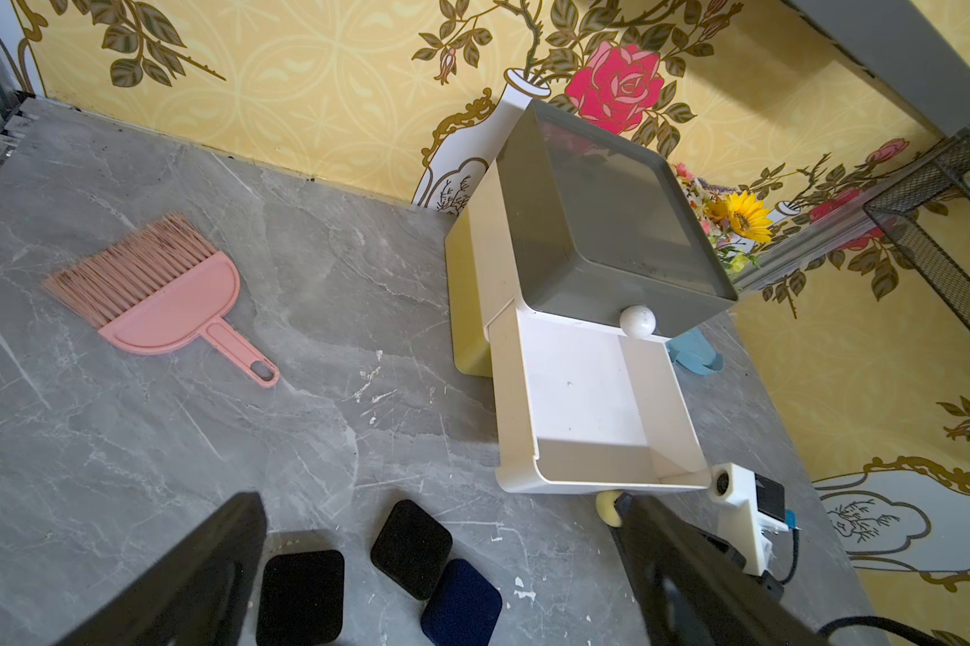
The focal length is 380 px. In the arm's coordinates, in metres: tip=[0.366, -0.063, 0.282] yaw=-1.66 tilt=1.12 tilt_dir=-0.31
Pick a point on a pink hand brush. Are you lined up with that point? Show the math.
Pink hand brush: pixel (164, 300)
Where the gripper would land if lowered straight down: (299, 559)
Gap right in the image ≈ -0.153 m
Gap up in the image ≈ 0.187 m
Image right, in the arm's axes = (cos(yaw), sin(yaw)) = (cos(-1.66), sin(-1.66)) = (-0.089, -0.996)
Image up, in the arm's axes = (-sin(yaw), cos(yaw)) = (0.996, -0.089)
Move = gap right · image right + gap up · image up = -0.153 · (-0.089, -0.996) + 0.187 · (0.996, -0.089) = (0.200, 0.136) m
Target = tip + move = (0.366, -0.063) + (0.200, 0.136) = (0.566, 0.073) m
Length of the move = √(0.200² + 0.136²) = 0.242 m
Lined up (within 0.02 m)? 0.242 ≥ 0.02, so no
